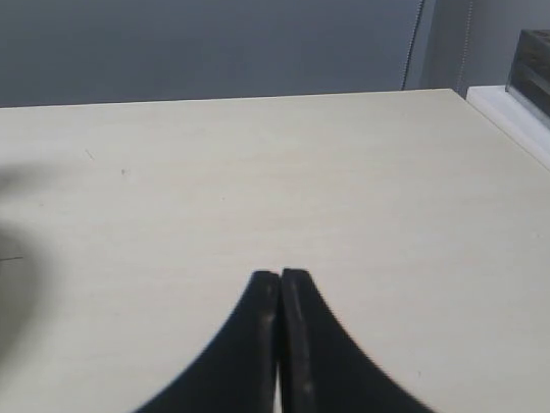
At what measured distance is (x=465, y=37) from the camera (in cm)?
91.7

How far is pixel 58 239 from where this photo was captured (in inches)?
17.06

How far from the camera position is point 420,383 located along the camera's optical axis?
0.326 metres

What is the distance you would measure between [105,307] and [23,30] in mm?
675

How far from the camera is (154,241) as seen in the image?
1.419ft

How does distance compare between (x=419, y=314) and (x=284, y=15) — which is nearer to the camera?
(x=419, y=314)

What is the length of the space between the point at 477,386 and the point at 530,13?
0.677 meters

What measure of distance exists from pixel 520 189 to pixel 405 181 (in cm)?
11.4

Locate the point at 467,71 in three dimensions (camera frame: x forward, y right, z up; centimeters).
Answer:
(92.8, 36.2, 25.3)

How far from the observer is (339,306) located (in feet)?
1.235

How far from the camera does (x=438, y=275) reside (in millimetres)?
404

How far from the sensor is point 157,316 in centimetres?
36.8

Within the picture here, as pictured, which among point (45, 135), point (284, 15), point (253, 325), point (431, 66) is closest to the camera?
point (253, 325)

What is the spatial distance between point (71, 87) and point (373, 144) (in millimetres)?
613

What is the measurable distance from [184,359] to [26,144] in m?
0.355

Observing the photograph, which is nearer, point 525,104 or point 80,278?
point 80,278

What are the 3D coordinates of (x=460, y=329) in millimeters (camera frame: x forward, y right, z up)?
(361, 131, -86)

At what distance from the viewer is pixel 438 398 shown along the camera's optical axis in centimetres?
31.8

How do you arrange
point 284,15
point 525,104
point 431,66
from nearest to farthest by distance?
1. point 525,104
2. point 284,15
3. point 431,66

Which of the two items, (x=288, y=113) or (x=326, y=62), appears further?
(x=326, y=62)

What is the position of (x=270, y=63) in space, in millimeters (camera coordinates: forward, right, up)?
(951, -8, 275)

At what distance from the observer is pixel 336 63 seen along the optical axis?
38.28 inches

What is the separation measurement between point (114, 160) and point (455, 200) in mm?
353
